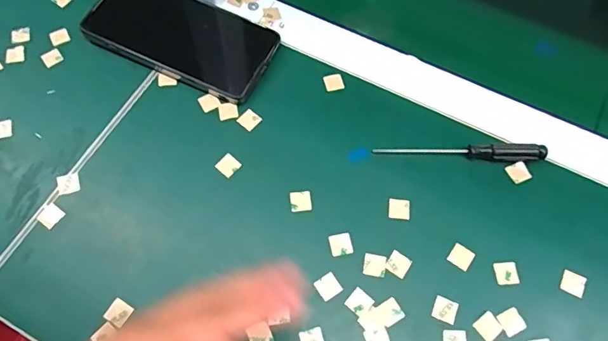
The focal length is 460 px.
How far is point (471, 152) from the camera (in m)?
0.361
